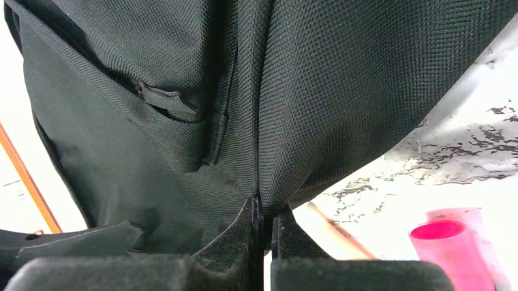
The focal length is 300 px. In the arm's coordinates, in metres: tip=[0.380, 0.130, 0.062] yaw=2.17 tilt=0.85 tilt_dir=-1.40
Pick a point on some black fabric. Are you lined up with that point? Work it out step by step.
Black fabric: at (309, 78)
Spot straight below the gripper: (330, 166)
Offset right in the image ≈ 0.025 m, after correcting for the viewing angle (in raw pixels, the point is left of the landing spot)
Offset up in the image ≈ 0.068 m
Image right, in the arm's axes = (cos(yaw), sin(yaw)) = (cos(2.17), sin(2.17)) = (-0.564, 0.826)
Image up, in the arm's axes = (-sin(yaw), cos(yaw)) = (-0.826, -0.564)
Move = offset right · image right + offset up · image up = 0.025 · (-0.564, 0.826) + 0.068 · (-0.826, -0.564) = (-0.070, -0.018) m
New position = tip + move = (0.380, 0.130) + (-0.070, -0.018) = (0.310, 0.112) m
Length of the move = √((-0.070)² + (-0.018)²) = 0.072 m
Lined up (within 0.02 m)? 0.072 ≥ 0.02, so no
